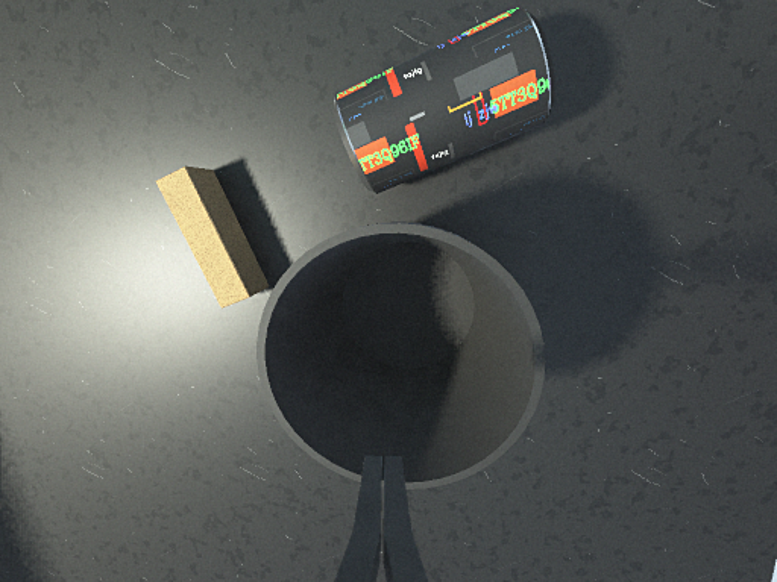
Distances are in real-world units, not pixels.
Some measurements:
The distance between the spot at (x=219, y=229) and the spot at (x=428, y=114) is 17.0 centimeters.
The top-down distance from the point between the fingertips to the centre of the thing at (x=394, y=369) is 0.3 centimeters.
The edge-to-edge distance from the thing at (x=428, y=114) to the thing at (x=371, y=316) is 2.6 centimeters.
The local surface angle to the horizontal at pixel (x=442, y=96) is 1 deg.
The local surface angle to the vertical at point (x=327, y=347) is 11 deg.
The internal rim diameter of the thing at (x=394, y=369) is 14.0 centimeters.
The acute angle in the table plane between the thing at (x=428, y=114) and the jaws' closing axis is 23 deg.
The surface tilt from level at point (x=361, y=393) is 80 deg.
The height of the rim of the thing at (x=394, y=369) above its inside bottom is 11.0 centimeters.
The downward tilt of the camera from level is 74 deg.
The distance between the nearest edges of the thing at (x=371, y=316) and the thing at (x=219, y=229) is 5.3 centimeters.
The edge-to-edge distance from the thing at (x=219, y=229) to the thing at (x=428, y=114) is 11.5 centimeters.
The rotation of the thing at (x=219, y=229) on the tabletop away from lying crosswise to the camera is 68 deg.
